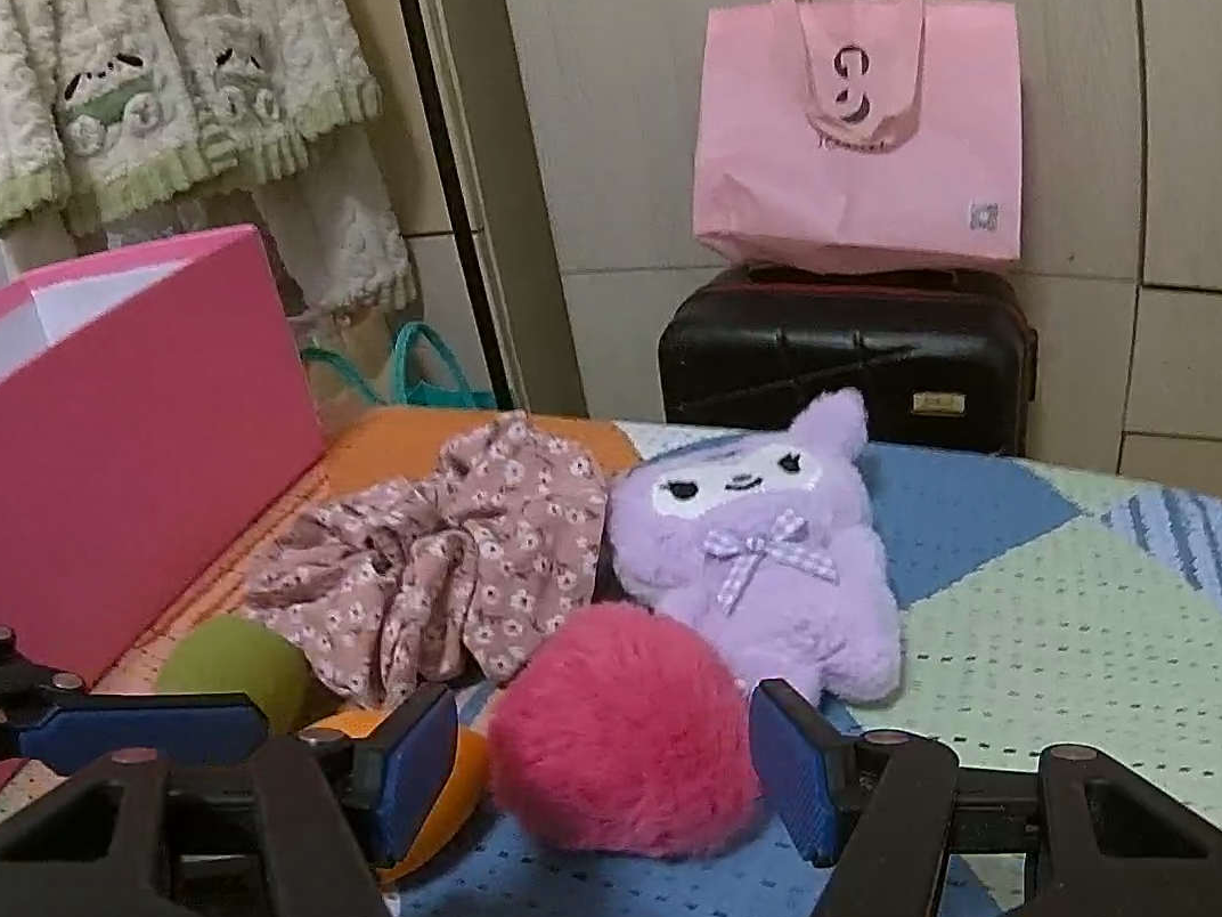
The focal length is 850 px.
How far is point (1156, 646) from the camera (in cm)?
20.2
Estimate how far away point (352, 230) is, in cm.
118.1
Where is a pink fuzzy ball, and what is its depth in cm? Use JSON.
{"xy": [616, 741], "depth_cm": 16.6}
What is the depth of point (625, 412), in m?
1.140
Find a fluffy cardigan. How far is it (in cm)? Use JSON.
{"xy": [147, 15], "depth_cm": 78.2}
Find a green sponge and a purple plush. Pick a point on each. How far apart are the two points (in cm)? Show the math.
Green sponge: pixel (229, 654), depth ≈ 21.1 cm
Purple plush: pixel (749, 540), depth ≈ 21.7 cm
Offset in the image plane ≈ 14.1 cm
Depth offset = 21.7 - 21.1 = 0.6 cm
Distance = sqrt(offset in the image plane^2 + depth offset^2) = sqrt(14.1^2 + 0.6^2) = 14.1 cm
